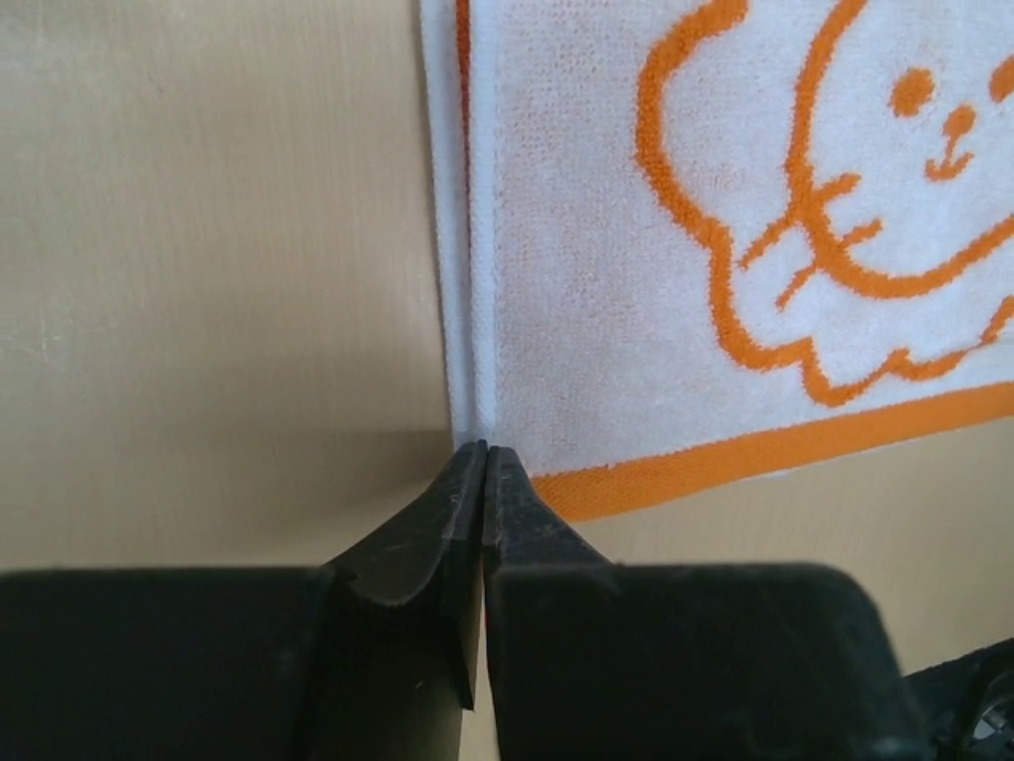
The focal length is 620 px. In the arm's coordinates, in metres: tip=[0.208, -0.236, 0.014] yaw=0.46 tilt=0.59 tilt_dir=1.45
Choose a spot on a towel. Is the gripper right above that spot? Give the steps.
Towel: at (726, 214)
Going straight down, the gripper lands at: (481, 448)
Offset right in the picture ~ 0.060 m
Offset up in the picture ~ 0.054 m
Picture right, in the arm's axes = (cos(yaw), sin(yaw)) = (cos(0.46), sin(0.46)) = (0.896, 0.444)
Picture up, in the arm's axes = (-sin(yaw), cos(yaw)) = (-0.444, 0.896)
Move = offset right * picture right + offset up * picture up = 0.060 * (0.896, 0.444) + 0.054 * (-0.444, 0.896) = (0.030, 0.075) m
Target = tip + move = (0.208, -0.236) + (0.030, 0.075) = (0.238, -0.161) m
Distance to move = sqrt(0.030**2 + 0.075**2) = 0.081 m
Lined up (within 0.02 m)? 0.081 >= 0.02, so no
